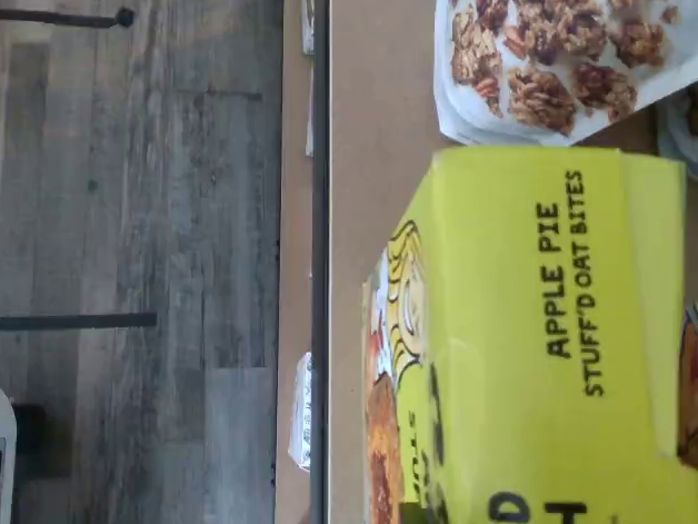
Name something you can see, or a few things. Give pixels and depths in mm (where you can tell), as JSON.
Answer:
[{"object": "green box", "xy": [550, 353]}, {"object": "tan board", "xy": [372, 130], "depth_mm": 290}]

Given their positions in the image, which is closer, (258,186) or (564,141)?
(564,141)

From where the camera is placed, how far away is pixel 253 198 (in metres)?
1.03

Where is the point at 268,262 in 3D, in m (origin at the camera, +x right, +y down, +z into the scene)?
(-0.122, 0.000, 1.015)

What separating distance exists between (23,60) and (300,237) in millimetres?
507

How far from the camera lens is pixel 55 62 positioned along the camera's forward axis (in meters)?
1.04

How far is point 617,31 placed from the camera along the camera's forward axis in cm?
19.6

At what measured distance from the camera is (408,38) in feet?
0.98

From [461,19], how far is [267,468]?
0.81m

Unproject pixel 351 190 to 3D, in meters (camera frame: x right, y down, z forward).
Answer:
(0.001, -0.030, 0.283)

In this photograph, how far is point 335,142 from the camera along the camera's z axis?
0.941ft

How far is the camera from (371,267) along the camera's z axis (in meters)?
0.28

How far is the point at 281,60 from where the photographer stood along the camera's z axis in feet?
3.57

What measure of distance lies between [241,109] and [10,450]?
1.973ft

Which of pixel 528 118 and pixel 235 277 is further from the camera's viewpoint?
pixel 235 277

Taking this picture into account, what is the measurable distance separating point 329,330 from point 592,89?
0.13 metres

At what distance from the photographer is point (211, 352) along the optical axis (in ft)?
3.19

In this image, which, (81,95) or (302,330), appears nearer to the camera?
(302,330)
